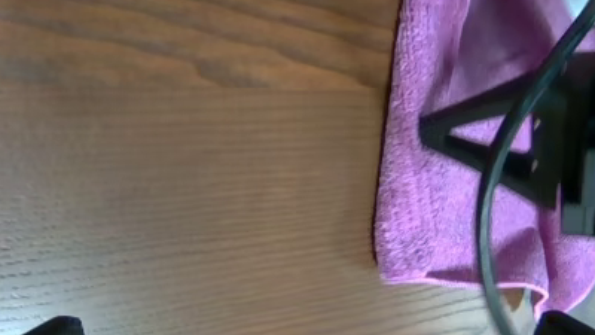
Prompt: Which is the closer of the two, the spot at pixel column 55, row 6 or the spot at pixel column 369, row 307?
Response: Of the spot at pixel column 55, row 6 and the spot at pixel column 369, row 307, the camera is closer to the spot at pixel column 55, row 6.

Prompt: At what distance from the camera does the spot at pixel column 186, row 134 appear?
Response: From where the picture was taken, the spot at pixel column 186, row 134 is about 22.9 centimeters away.

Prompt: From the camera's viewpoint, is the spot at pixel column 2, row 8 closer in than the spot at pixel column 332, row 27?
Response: yes

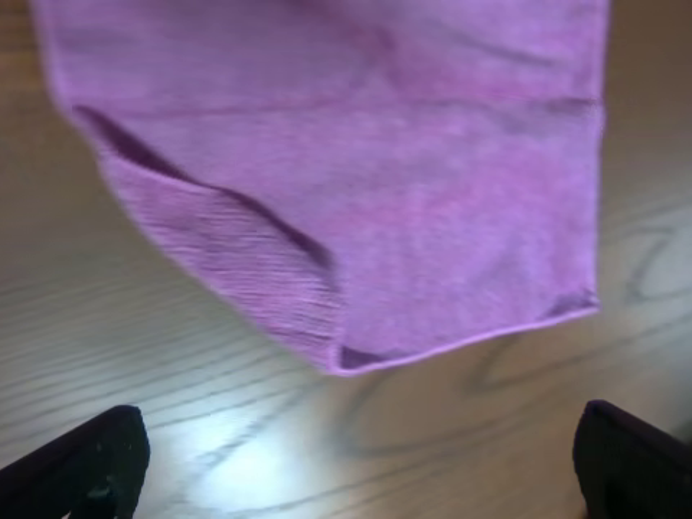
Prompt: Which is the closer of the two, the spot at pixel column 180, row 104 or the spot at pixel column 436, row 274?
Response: Of the spot at pixel column 180, row 104 and the spot at pixel column 436, row 274, the camera is closer to the spot at pixel column 180, row 104.

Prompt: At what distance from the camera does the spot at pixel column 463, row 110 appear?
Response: From where the picture was taken, the spot at pixel column 463, row 110 is about 26.9 centimeters away.

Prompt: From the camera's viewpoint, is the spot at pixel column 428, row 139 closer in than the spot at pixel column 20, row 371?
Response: no

